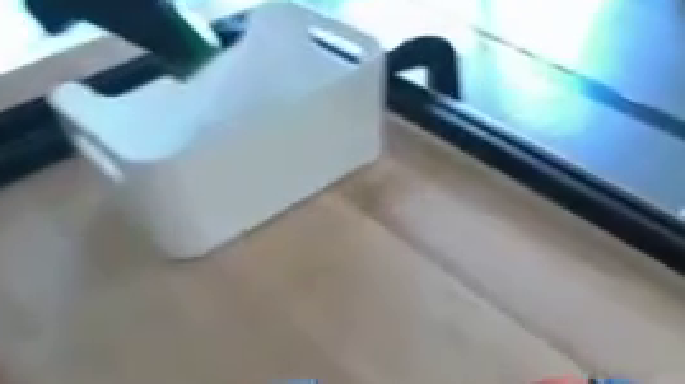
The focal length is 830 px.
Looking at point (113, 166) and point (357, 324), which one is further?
point (113, 166)

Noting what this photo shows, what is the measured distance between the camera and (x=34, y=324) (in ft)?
1.65

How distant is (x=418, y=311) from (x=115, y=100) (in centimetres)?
27.3

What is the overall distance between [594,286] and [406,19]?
2434mm

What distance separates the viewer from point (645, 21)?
8.623 ft

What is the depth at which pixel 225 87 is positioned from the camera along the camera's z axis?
0.65 metres

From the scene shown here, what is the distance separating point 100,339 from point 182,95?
21.8 cm

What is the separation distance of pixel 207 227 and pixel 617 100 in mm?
1949

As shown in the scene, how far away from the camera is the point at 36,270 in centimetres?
54.7

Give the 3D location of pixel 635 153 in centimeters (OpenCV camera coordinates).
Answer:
(73.4, -9.3, 205.6)

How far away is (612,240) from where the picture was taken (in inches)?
20.05

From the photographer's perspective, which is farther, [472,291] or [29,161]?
[29,161]

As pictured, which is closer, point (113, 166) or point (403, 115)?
point (113, 166)

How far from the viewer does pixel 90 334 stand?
49.2 cm

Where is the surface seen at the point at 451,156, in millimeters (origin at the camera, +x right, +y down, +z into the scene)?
(80, -25, 602)

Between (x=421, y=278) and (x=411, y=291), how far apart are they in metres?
0.01

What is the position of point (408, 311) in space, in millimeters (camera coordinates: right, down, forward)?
(39, 70, 479)

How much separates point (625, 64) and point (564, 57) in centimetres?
18.2

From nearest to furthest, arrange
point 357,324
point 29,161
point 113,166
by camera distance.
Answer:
point 357,324 → point 113,166 → point 29,161

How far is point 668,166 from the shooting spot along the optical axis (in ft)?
6.56

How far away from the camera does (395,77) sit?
2.197 feet

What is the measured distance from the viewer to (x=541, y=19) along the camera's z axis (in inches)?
107.25

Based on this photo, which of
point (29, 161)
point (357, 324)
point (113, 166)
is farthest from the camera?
point (29, 161)
